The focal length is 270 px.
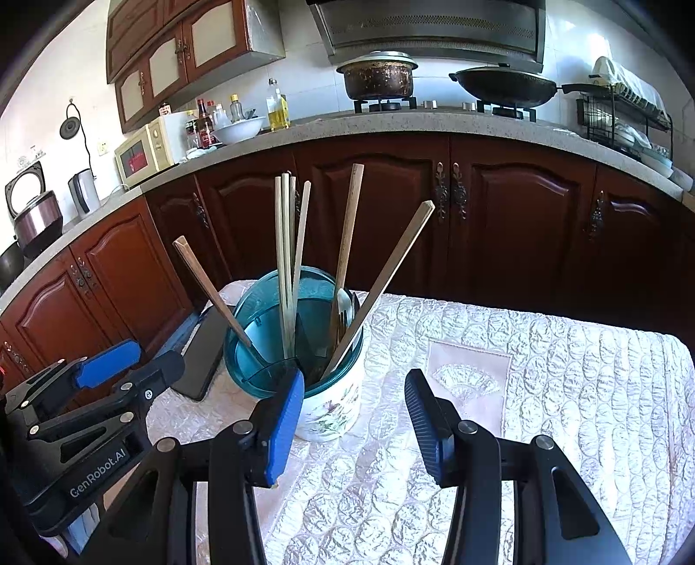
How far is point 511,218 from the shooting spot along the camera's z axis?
21.85 inches

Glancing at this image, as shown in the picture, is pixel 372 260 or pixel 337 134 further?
pixel 372 260

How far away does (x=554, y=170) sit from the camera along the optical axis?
43.3 cm

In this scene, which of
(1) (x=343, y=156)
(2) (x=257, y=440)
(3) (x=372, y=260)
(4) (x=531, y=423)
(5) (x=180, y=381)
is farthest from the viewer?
(3) (x=372, y=260)

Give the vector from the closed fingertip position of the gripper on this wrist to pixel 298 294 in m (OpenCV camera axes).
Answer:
(-0.049, -0.050, 0.113)

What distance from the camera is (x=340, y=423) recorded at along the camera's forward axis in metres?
0.24

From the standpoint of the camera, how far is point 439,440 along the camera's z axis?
0.07 m

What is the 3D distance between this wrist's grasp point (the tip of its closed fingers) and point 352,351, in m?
0.07

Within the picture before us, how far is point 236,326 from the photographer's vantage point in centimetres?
19.7

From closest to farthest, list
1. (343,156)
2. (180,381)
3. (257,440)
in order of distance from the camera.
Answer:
(257,440) < (180,381) < (343,156)

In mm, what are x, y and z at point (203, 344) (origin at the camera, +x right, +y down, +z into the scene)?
(-222, 54, 360)

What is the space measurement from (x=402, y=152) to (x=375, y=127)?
8.6 centimetres

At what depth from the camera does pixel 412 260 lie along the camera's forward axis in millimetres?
730

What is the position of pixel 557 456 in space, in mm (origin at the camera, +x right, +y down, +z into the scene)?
(62, 44, 53)

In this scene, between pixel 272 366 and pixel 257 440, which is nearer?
pixel 257 440

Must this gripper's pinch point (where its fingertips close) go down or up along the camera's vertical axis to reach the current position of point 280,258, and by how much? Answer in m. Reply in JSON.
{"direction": "up", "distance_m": 0.080}

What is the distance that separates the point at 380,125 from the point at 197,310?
1269 mm

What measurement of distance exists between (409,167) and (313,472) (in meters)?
0.63

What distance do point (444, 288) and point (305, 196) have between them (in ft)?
2.04

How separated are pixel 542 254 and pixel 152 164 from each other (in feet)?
5.37

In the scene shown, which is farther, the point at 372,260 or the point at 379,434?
the point at 372,260

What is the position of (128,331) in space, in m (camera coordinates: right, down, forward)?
(-0.990, 0.101, 0.886)

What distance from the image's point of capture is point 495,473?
53 millimetres

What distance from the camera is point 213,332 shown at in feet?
1.22

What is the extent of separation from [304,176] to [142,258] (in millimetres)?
842

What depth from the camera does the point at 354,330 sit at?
0.16 m

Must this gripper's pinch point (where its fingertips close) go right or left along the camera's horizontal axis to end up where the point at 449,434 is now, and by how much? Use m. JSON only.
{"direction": "right", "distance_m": 0.030}
